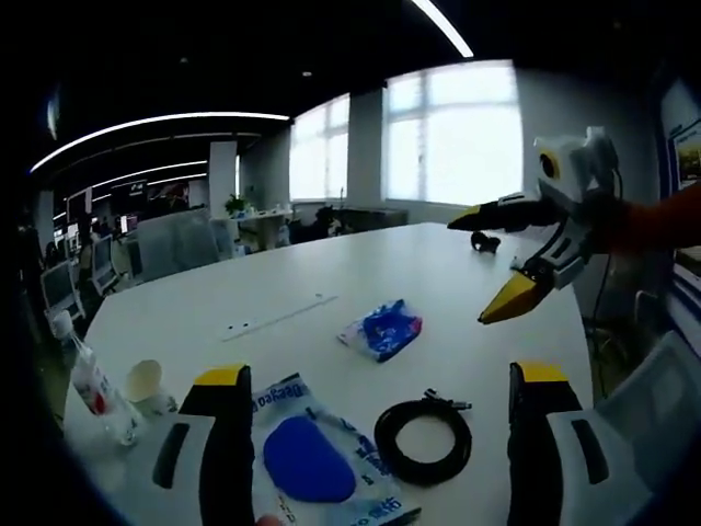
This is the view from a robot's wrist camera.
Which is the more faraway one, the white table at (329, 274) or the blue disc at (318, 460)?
That's the white table.
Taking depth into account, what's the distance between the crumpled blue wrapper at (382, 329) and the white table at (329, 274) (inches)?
Somewhere around 13.7 in.
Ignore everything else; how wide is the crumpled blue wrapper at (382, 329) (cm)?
I'd say 7.9 cm.
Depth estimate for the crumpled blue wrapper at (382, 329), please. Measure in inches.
The crumpled blue wrapper at (382, 329) sits about 15.5 in away.
